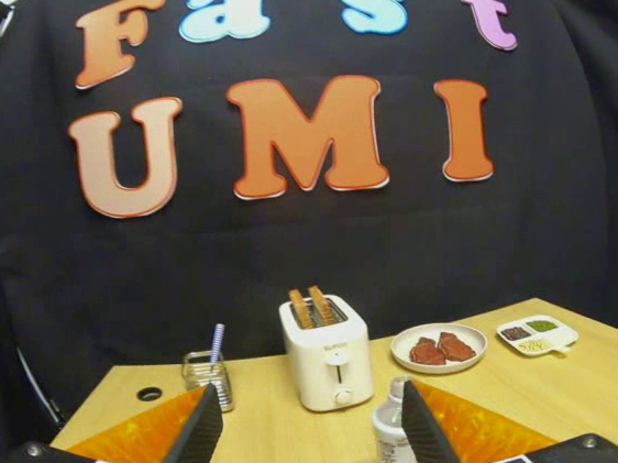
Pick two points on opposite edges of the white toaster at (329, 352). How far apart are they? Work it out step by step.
Real size ≈ 12.4 cm
Opposite edges: (289, 360), (369, 345)
Size in pixels = √((369 - 289)² + (360 - 345)²) = 81 px
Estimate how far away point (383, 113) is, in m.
0.779
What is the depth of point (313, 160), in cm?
76.3
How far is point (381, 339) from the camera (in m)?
0.750
